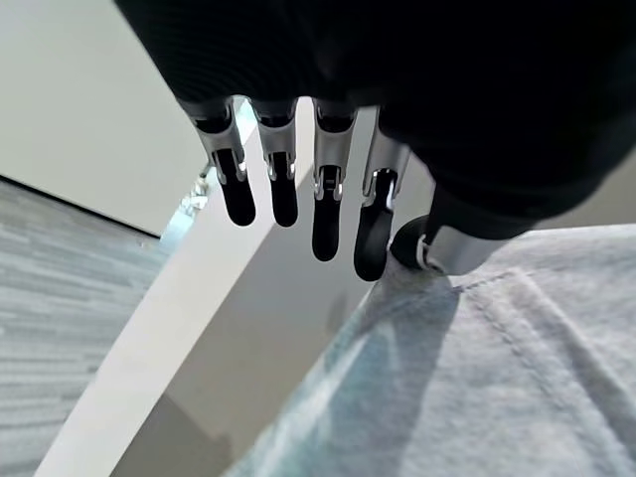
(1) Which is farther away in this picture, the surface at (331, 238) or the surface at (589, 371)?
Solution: the surface at (331, 238)
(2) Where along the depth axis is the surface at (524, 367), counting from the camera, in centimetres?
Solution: 8.6 cm
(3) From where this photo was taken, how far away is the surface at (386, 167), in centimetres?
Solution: 11.5 cm
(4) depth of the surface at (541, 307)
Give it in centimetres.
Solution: 9.4 cm
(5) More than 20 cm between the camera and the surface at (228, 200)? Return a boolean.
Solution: false
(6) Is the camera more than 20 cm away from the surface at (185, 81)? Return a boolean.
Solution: false
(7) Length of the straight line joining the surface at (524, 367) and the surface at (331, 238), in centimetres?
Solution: 8.6 cm
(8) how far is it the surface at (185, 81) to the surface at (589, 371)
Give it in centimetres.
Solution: 12.4 cm
